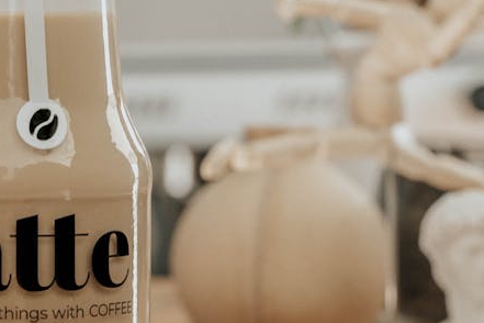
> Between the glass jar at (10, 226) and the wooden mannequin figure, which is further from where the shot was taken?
wooden mannequin figure
